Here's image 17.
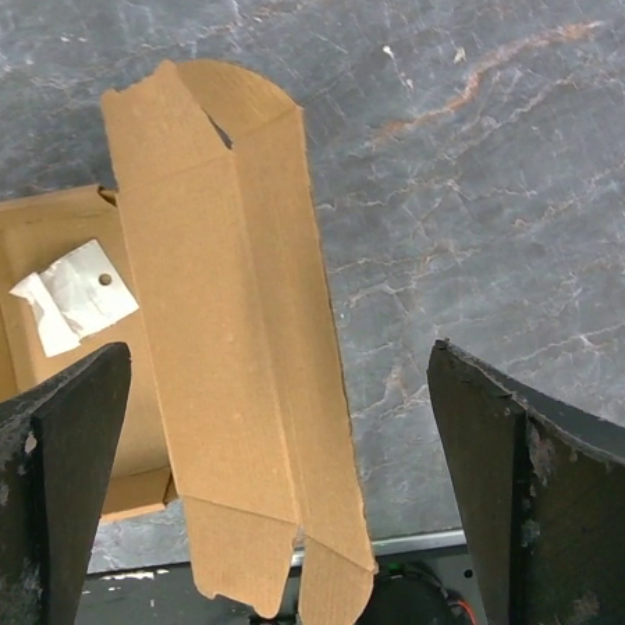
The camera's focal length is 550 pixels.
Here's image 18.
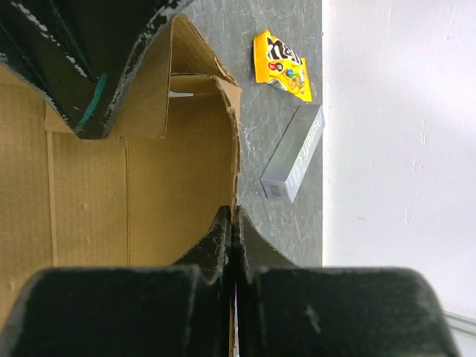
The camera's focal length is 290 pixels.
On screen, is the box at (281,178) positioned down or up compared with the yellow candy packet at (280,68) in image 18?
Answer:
down
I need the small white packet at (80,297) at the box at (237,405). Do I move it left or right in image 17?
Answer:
right
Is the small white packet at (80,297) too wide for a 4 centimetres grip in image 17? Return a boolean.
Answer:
true
